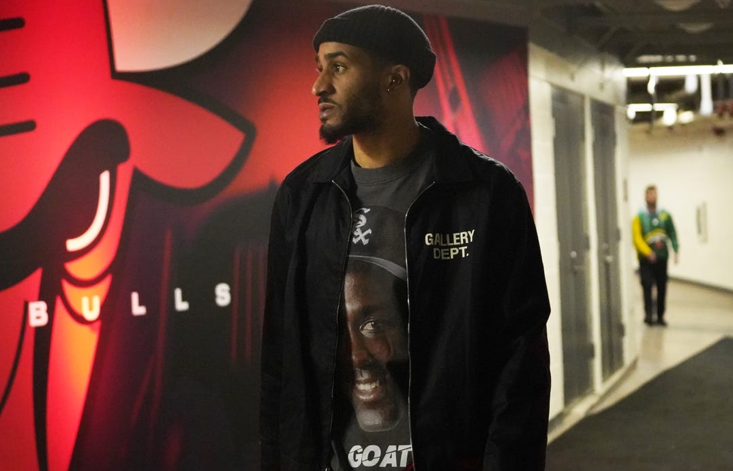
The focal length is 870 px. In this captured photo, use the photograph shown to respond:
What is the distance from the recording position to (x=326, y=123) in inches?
64.5

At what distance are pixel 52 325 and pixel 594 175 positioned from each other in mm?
4944

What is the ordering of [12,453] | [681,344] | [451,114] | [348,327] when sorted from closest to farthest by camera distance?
[348,327]
[12,453]
[451,114]
[681,344]

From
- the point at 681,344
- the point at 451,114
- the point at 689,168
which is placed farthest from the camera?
the point at 689,168

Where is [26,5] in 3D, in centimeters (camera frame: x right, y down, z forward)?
(-117, -79, 299)

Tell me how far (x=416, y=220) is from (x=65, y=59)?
1960 millimetres

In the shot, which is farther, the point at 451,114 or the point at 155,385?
the point at 451,114

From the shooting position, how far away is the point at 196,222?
342cm

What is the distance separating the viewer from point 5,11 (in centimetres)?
295

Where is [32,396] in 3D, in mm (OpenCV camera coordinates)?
(-1153, 554, 3002)

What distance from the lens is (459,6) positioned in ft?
15.1

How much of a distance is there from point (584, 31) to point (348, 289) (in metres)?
5.67

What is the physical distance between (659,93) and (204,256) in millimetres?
13409

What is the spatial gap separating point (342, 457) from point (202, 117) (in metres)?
2.08

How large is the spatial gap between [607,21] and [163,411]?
14.5 feet

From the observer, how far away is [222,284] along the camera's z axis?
3.50 m

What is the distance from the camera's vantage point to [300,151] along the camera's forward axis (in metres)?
3.73

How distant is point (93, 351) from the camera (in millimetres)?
3119

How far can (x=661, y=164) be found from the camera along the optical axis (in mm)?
16878

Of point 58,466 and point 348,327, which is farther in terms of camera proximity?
point 58,466

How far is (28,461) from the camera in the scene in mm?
3003

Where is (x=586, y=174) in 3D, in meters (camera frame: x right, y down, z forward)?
(1.71, -0.47, 6.74)

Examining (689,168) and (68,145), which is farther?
(689,168)
